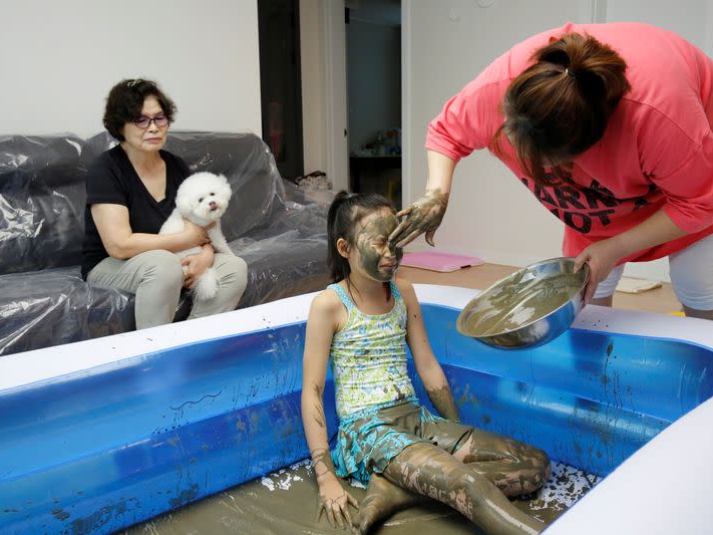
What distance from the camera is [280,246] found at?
2.78 meters

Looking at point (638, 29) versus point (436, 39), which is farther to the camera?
point (436, 39)

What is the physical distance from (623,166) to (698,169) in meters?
0.13

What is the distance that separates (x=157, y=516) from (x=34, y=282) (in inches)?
49.3

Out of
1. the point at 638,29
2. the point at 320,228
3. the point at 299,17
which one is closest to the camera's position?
the point at 638,29

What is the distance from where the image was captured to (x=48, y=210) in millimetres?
2597

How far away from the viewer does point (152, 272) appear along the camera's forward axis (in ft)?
6.88

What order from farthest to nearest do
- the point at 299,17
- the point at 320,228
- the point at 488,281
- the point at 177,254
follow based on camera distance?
the point at 299,17, the point at 488,281, the point at 320,228, the point at 177,254

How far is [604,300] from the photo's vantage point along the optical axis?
1765mm

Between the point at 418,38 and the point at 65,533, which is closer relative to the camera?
the point at 65,533

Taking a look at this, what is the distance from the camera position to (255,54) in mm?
3509

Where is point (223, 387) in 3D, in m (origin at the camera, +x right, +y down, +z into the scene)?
(-0.31, 0.28, 1.49)

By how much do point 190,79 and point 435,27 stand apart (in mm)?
2032

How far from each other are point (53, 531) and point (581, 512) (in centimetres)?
101

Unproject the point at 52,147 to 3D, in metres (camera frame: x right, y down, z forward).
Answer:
(-1.26, -0.50, 2.66)

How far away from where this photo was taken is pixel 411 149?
4818mm

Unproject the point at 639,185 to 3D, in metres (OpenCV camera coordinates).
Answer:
(0.59, -0.17, 1.31)

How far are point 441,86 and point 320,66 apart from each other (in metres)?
1.51

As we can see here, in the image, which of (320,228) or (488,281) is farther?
(488,281)

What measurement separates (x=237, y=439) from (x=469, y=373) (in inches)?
25.0

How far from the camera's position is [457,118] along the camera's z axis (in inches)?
57.9

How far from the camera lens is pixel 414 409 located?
1430mm

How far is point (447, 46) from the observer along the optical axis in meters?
4.45
